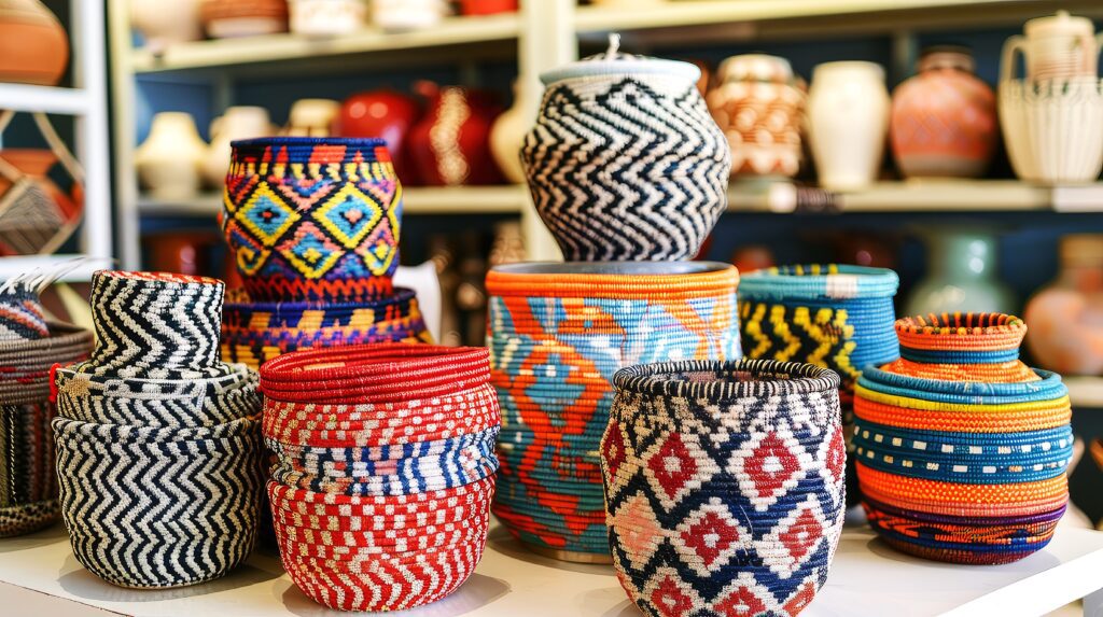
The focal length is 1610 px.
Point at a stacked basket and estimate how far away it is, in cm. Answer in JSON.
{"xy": [156, 437], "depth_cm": 125.7}
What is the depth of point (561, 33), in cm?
289.2
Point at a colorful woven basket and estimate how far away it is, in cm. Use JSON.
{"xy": [577, 373], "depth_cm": 133.7}
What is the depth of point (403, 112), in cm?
318.4
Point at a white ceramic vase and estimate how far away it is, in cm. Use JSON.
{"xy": [848, 123], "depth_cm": 265.1}
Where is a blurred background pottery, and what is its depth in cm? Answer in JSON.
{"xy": [945, 117], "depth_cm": 256.9}
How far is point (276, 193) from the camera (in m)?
1.45
